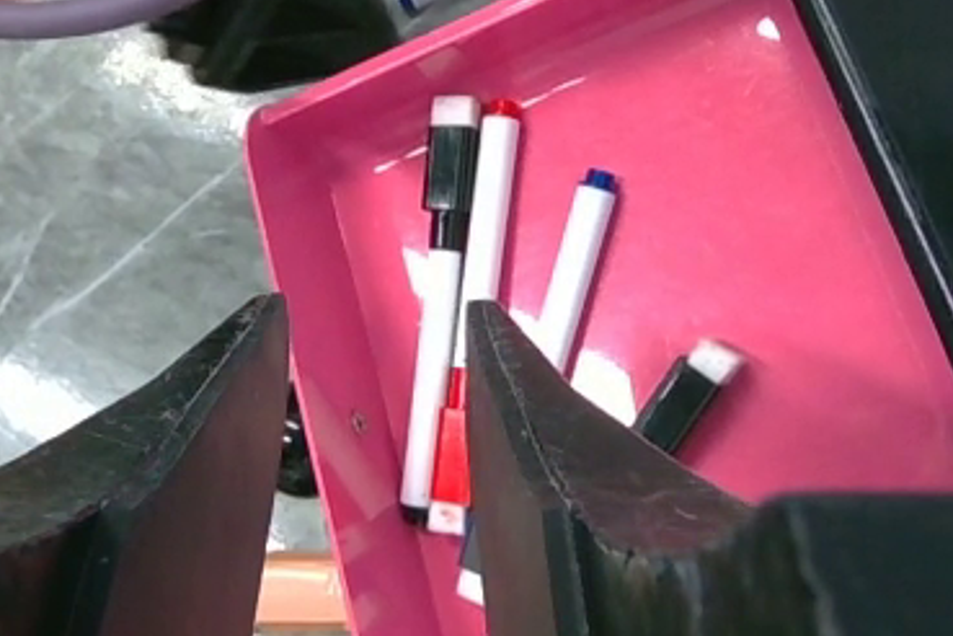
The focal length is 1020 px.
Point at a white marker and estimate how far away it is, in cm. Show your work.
Pixel: (453, 138)
Edges: (415, 523), (457, 96)
Apparent size = sqrt((457 - 415)^2 + (523 - 96)^2) = 429 px
Physical size ≈ 11.1 cm
Depth = focal length * physical size / apparent size = 1020 * 11.1 / 429 = 26.4 cm
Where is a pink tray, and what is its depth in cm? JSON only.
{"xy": [659, 65], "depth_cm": 25.9}
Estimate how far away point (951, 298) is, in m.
0.181
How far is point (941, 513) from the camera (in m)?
0.033
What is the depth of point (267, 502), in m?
0.135
